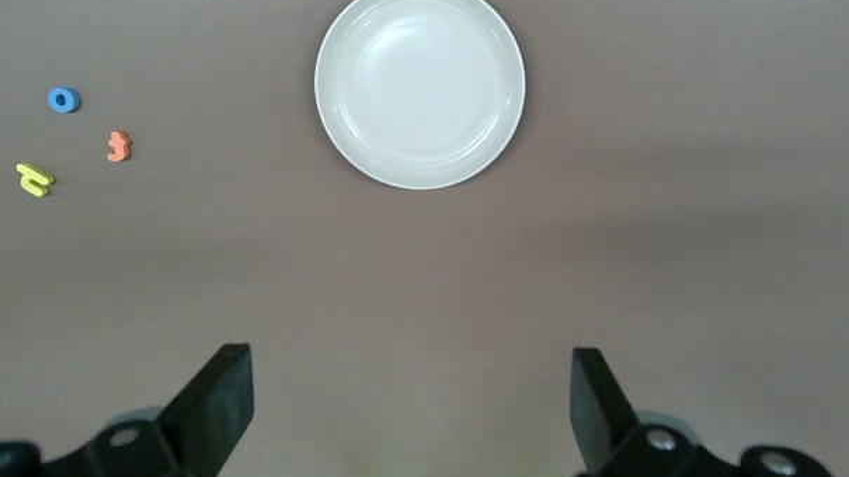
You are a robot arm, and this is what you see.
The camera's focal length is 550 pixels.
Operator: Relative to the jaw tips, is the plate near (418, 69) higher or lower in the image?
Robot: Higher.
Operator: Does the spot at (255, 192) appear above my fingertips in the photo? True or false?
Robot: True.
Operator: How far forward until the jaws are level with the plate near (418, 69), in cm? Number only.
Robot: 37.9
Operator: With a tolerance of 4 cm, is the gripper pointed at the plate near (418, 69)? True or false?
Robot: False.
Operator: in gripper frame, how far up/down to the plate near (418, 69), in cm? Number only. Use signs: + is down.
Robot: -10.7
